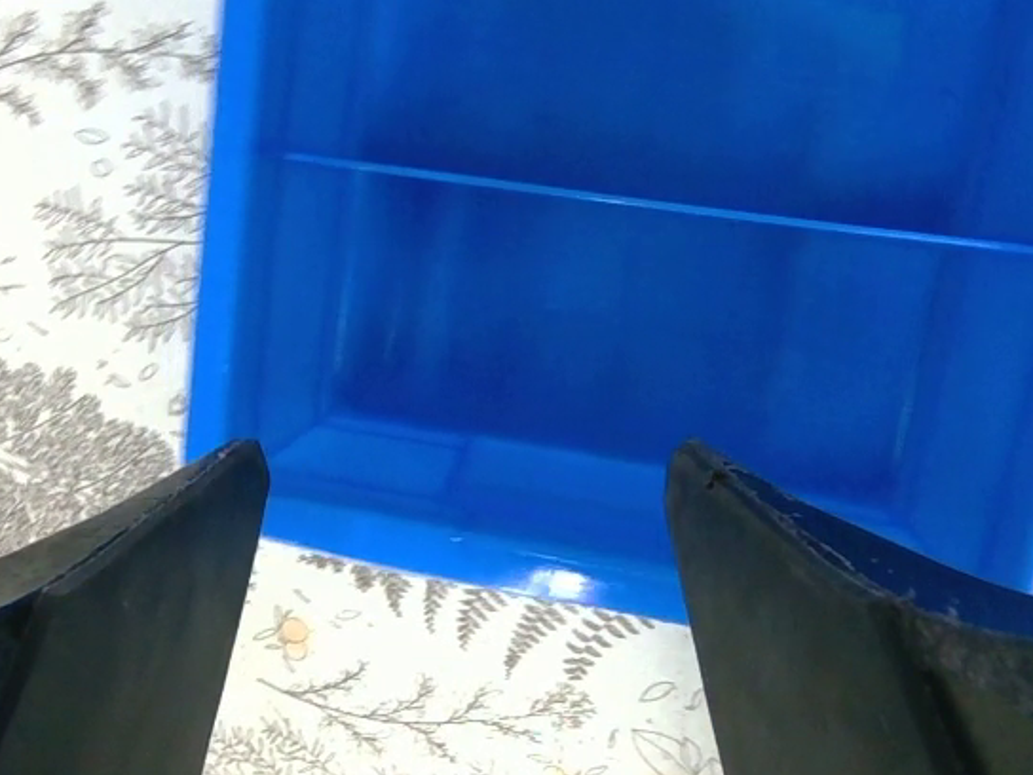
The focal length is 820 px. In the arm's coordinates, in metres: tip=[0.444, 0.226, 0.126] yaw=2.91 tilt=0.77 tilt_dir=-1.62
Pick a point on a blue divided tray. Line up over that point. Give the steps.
Blue divided tray: pixel (695, 162)
Where the gripper would land: (530, 364)
Gap right in the image ≈ 0.050 m
Gap up in the image ≈ 0.062 m
Image right, in the arm's axes = (cos(yaw), sin(yaw)) = (cos(2.91), sin(2.91)) = (-0.973, 0.230)
Image up, in the arm's axes = (-sin(yaw), cos(yaw)) = (-0.230, -0.973)
Move = gap right × image right + gap up × image up = 0.050 × (-0.973, 0.230) + 0.062 × (-0.230, -0.973) = (-0.063, -0.049) m
New position = tip + move = (0.444, 0.226) + (-0.063, -0.049) = (0.381, 0.177) m
Length of the move = √((-0.063)² + (-0.049)²) = 0.080 m
Lined up to begin with (within 0.02 m)? 0.080 ≥ 0.02, so no
